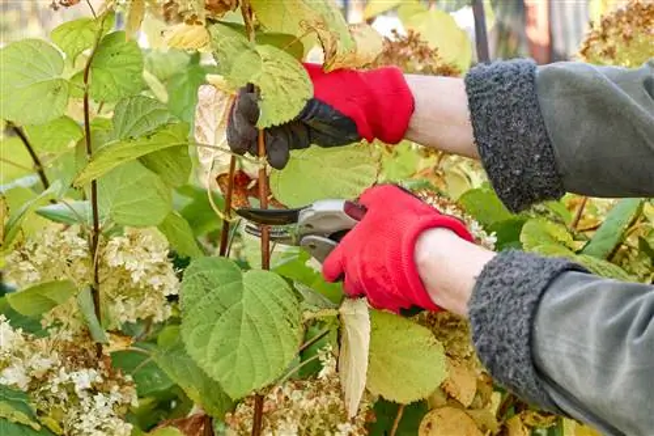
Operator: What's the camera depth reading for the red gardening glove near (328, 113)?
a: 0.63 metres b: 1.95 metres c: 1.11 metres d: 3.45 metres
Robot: b: 1.95 metres
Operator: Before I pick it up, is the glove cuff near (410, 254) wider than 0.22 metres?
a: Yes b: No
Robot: b: No
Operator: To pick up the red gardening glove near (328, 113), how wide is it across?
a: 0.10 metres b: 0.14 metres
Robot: a: 0.10 metres
